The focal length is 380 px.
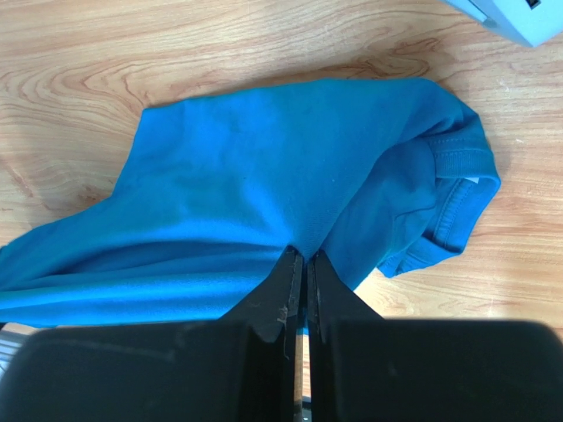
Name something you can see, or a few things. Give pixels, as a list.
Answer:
- collar [458, 197]
- cloth [272, 193]

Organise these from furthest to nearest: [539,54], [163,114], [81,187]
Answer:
1. [81,187]
2. [163,114]
3. [539,54]

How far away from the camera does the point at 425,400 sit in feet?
0.094

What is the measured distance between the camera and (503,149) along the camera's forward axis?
0.211 metres

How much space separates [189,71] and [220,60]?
0.087 feet

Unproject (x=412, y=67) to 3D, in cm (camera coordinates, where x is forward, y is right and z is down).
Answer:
(20.6, 7.4, -8.0)

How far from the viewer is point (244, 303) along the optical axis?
9.0 cm

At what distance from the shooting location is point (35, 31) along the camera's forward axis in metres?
0.291

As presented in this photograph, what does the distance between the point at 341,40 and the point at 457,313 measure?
223 millimetres

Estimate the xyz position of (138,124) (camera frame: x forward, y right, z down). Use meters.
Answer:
(0.292, -0.107, -0.065)

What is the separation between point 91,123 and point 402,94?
0.258m

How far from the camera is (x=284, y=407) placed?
2.45 inches

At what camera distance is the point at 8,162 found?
396mm

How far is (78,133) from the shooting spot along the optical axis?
13.22 inches

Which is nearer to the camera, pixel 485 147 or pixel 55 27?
pixel 485 147

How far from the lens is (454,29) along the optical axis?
188mm

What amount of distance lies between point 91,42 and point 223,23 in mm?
110

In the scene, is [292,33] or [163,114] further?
[163,114]
